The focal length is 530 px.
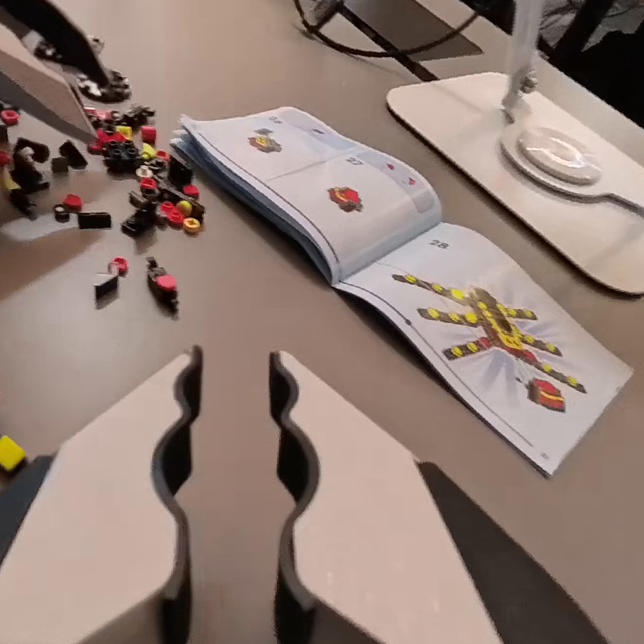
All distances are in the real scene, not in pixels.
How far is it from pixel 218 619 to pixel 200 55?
0.374 meters

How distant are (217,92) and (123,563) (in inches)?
14.05

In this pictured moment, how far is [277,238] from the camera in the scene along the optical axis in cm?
29.0

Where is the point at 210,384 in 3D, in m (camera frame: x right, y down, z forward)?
(-0.048, 0.027, 0.214)

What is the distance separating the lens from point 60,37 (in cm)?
25.1

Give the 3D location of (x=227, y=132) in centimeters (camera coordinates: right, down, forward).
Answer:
(-5.9, -10.7, 32.1)

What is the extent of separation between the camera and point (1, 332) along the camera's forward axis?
0.196 meters

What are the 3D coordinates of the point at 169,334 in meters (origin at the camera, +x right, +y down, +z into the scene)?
(-0.069, 0.007, 0.224)

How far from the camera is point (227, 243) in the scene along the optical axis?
276mm

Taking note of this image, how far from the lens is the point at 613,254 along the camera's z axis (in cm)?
37.7

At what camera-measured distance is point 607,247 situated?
38.0 centimetres

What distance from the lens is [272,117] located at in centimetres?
35.8

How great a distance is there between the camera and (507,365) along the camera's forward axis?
27.7 cm

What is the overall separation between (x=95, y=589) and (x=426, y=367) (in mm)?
215

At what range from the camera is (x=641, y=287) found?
360 millimetres
